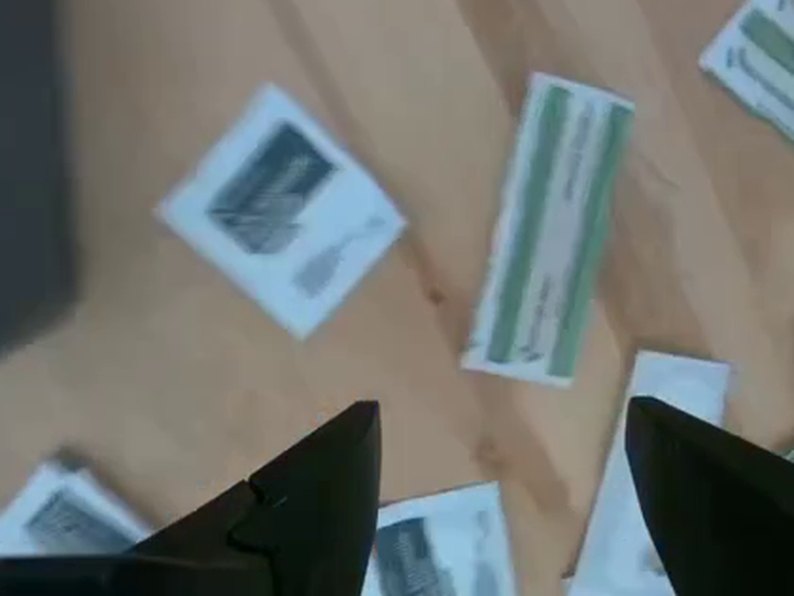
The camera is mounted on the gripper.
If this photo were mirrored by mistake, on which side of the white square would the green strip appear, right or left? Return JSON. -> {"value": "left"}
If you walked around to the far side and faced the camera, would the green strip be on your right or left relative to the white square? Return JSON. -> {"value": "left"}
